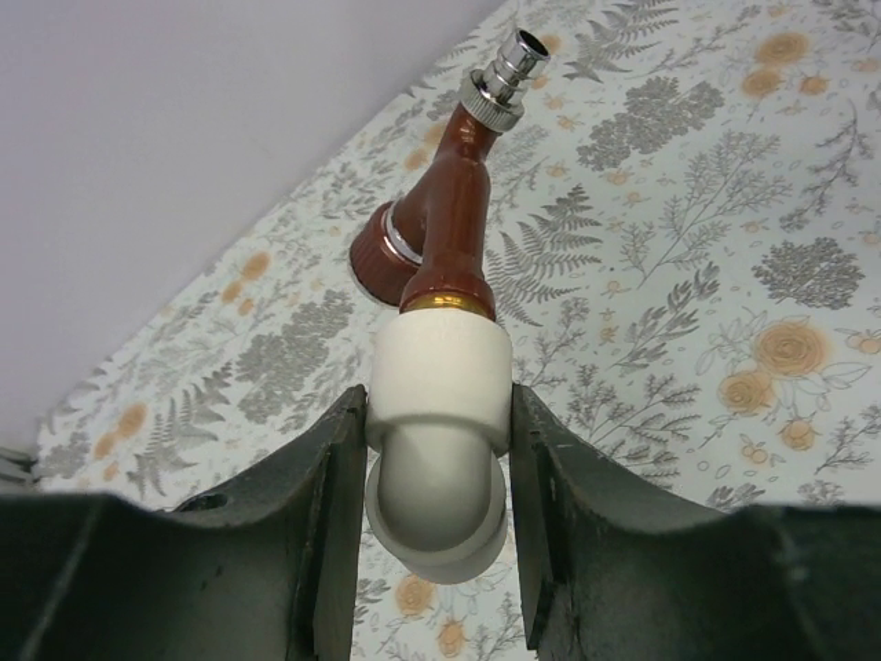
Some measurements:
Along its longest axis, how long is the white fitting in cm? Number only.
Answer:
6
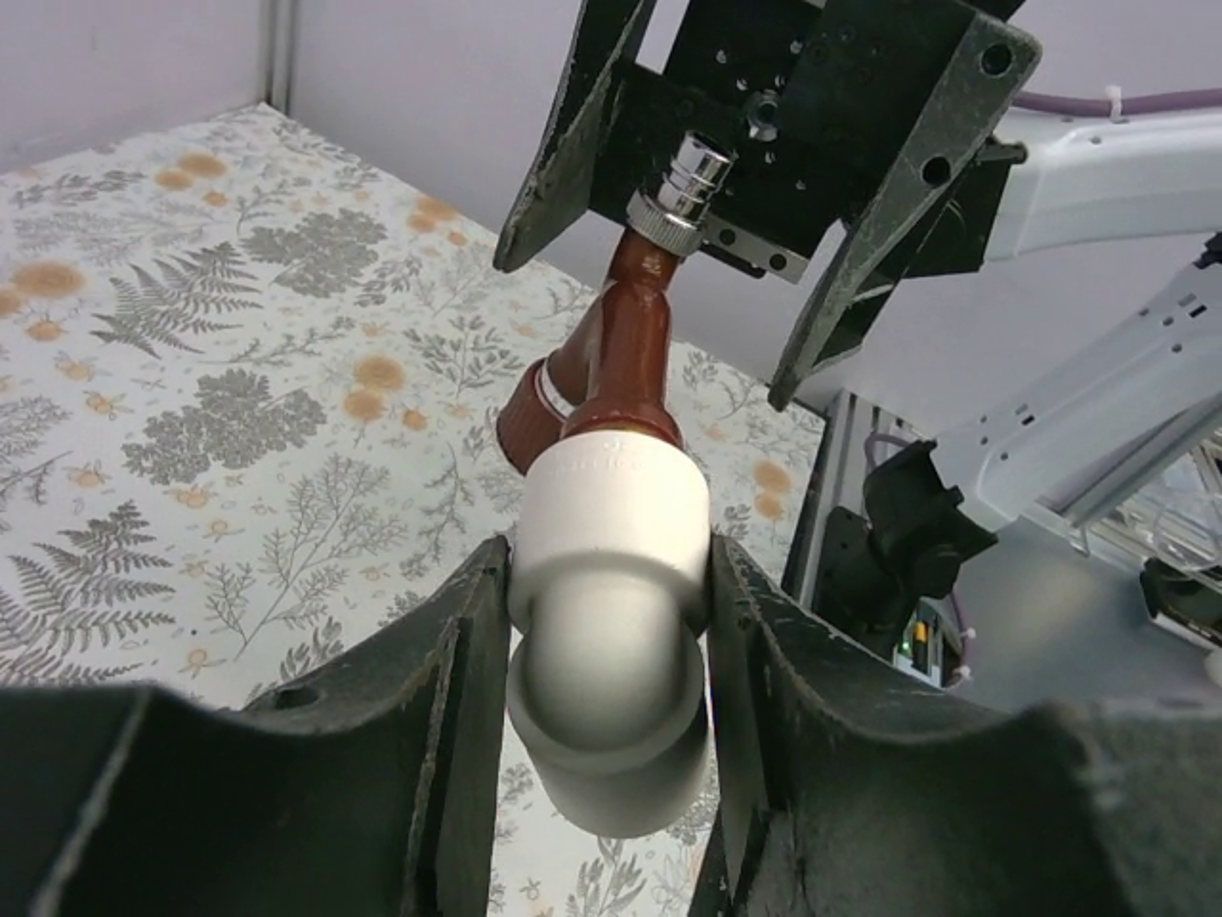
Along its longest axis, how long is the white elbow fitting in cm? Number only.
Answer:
7
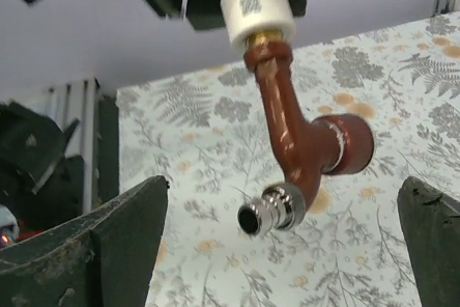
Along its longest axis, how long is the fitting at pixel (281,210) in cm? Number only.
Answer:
3
